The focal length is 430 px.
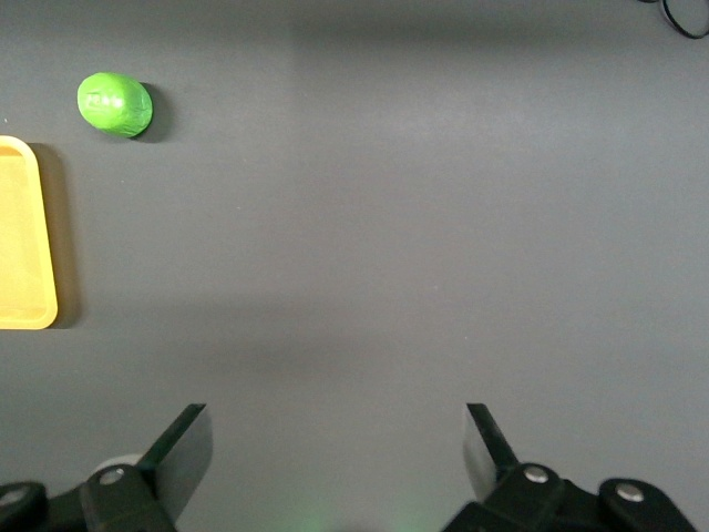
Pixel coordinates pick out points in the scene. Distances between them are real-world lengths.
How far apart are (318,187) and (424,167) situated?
0.143 m

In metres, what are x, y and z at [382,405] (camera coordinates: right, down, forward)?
(0.038, 0.204, 0.635)

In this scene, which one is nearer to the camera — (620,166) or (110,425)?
(620,166)

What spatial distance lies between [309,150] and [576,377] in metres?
0.494

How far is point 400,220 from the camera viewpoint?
0.578m

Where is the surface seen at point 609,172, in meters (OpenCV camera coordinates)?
(0.329, -0.124, 0.554)

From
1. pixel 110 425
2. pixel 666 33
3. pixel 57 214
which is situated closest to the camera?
pixel 666 33

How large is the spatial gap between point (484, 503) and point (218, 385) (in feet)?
2.002

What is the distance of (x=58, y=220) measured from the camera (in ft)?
1.959

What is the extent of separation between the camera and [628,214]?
564mm

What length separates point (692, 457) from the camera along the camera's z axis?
632 millimetres

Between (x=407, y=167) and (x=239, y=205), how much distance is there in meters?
0.231

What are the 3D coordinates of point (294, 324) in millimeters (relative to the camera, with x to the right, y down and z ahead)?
(-90, 81, 614)

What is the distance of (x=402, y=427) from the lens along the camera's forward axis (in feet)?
2.104

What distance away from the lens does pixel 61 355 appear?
2.098 feet

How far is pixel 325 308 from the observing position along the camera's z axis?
1.994 ft

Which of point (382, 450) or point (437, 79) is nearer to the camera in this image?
point (437, 79)

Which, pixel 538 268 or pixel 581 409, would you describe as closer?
pixel 538 268

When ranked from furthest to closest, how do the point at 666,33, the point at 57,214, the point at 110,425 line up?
the point at 110,425
the point at 57,214
the point at 666,33

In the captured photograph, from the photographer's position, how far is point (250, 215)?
58.5cm

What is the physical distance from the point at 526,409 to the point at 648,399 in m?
0.175

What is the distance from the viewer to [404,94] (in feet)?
1.788

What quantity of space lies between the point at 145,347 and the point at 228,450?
0.203 metres
